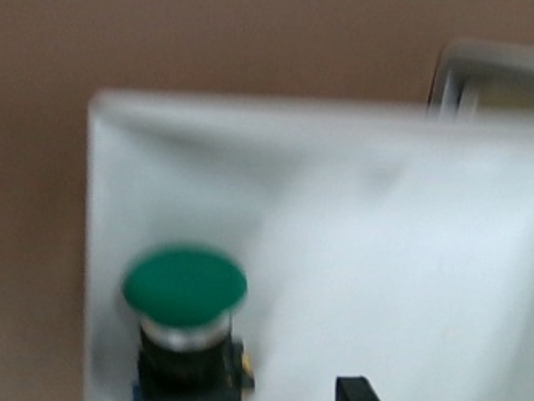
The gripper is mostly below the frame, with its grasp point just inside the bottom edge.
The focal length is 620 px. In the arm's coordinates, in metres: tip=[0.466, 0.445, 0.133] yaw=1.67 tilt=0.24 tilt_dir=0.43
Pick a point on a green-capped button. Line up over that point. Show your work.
Green-capped button: pixel (182, 286)
Going straight down, the gripper lands at: (149, 300)
Error right in the picture ≈ 0.011 m
Error up in the picture ≈ 0.002 m
Picture right, in the arm's axes = (cos(yaw), sin(yaw)) = (cos(1.67), sin(1.67)) = (-0.099, 0.995)
Picture up, in the arm's axes = (-sin(yaw), cos(yaw)) = (-0.995, -0.099)
Move = error right × picture right + error up × picture up = 0.011 × (-0.099, 0.995) + 0.002 × (-0.995, -0.099) = (-0.003, 0.011) m
Goal = tip + move = (0.466, 0.445) + (-0.003, 0.011) = (0.463, 0.456) m
Distance to move = √((-0.003)² + 0.011²) = 0.011 m
Already lined up (within 0.02 m)? 0.011 < 0.02, so yes
